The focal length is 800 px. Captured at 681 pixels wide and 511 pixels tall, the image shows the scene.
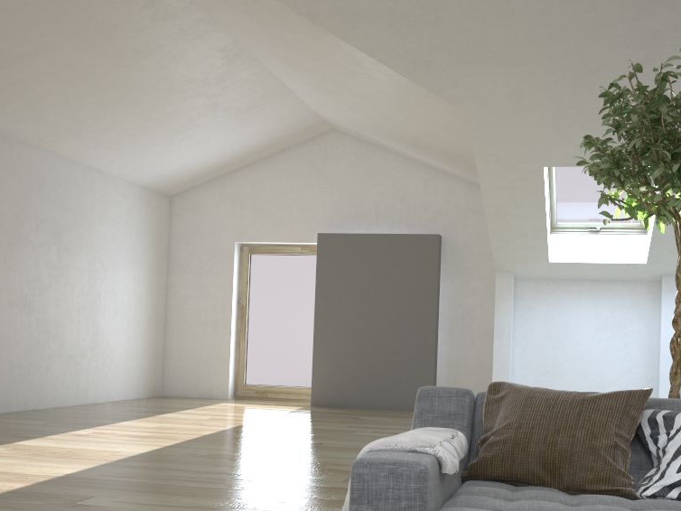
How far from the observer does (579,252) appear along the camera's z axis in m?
8.66

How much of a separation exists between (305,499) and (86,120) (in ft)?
18.9

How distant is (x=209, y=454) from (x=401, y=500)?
4.01 meters

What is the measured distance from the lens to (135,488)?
4399 mm

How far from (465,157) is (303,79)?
1.88 meters

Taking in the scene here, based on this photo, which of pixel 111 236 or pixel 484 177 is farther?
pixel 111 236

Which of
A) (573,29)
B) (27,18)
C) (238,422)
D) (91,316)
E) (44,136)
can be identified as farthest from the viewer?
(91,316)

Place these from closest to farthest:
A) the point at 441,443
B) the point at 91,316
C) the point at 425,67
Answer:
the point at 441,443, the point at 425,67, the point at 91,316

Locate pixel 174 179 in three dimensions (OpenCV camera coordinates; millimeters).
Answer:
(-2161, -987, 10996)

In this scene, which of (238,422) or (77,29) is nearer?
(77,29)

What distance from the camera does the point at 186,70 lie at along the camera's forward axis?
8323 millimetres

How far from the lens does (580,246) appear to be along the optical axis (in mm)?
8661

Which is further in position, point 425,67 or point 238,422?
point 238,422

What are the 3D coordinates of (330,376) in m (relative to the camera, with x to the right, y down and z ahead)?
(-0.13, 1.55, 10.30)

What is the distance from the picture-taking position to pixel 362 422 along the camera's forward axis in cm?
828

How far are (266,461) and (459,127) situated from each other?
11.7 ft

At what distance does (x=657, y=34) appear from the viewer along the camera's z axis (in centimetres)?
557

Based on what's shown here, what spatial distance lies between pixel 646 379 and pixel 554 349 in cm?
108

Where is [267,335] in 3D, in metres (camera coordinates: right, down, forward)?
(-0.99, 1.11, 11.17)

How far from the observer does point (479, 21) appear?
5.78m

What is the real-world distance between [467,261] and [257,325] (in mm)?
3068

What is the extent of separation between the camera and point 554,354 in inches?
354

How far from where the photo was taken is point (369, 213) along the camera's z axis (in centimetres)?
1072
